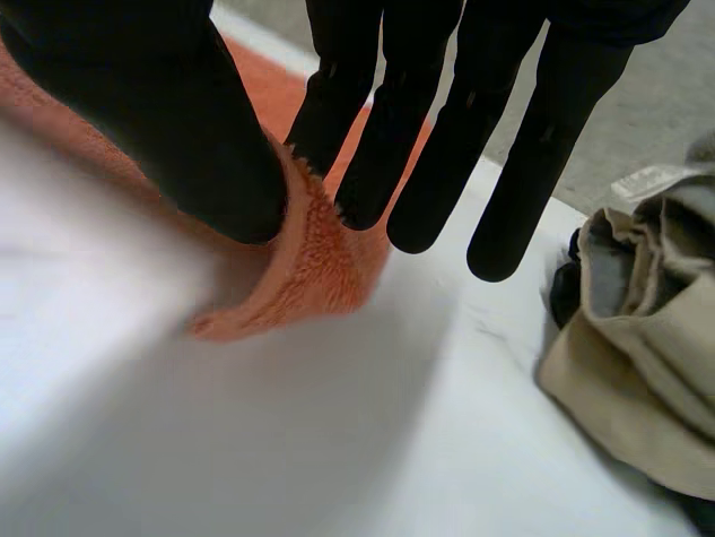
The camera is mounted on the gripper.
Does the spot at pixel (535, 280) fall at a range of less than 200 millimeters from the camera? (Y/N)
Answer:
N
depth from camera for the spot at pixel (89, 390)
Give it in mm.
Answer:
131
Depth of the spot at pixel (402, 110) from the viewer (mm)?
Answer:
131
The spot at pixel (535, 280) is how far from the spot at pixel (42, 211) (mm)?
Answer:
273
